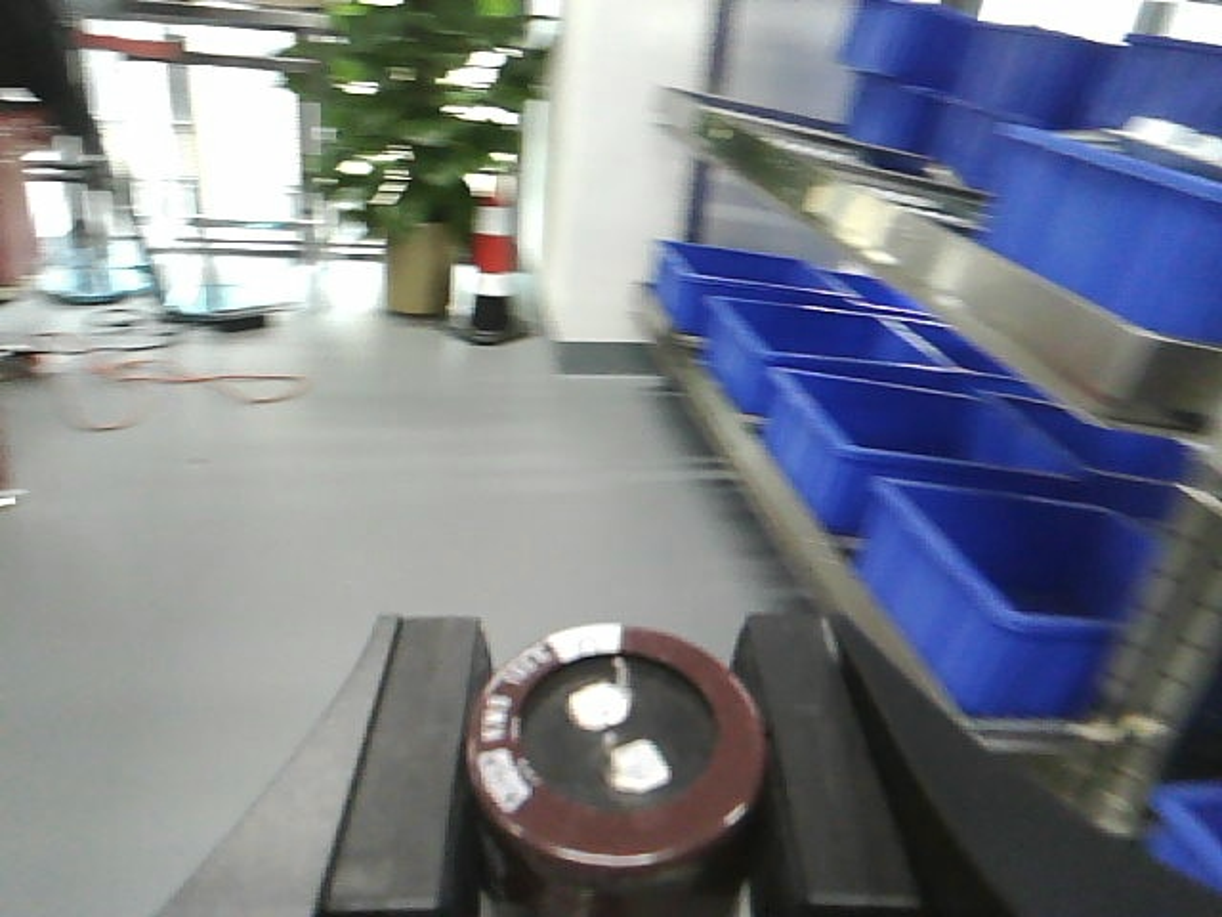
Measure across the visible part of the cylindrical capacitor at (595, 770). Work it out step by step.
Real size ≈ 3.0 cm
Edge pixels: (470, 770), (762, 770)
Size in the image = 762 - 470 = 292 px
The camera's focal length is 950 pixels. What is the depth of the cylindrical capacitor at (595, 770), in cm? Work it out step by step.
Distance = focal length * real size / size in the image = 950 * 3.0 / 292 = 9.8 cm
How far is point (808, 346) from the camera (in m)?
2.444
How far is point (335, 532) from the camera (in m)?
2.108
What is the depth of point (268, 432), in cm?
252.1
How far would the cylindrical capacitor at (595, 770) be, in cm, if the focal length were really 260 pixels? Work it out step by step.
Distance = focal length * real size / size in the image = 260 * 3.0 / 292 = 2.7 cm
